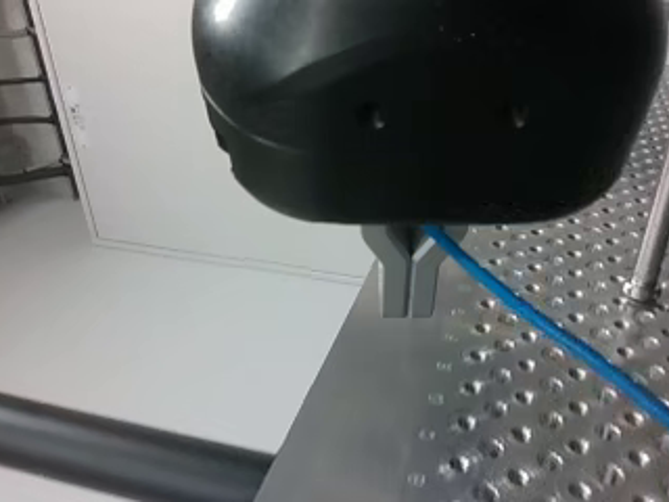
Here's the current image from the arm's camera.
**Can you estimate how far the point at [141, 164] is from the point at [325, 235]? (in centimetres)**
48.5 cm.

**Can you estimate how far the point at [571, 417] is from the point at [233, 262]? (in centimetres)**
143.3 cm.

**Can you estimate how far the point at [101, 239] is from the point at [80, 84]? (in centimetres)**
42.2 cm.

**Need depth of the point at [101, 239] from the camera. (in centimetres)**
173.9 cm.

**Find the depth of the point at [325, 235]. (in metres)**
1.490 m.

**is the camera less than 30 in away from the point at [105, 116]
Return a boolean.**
False

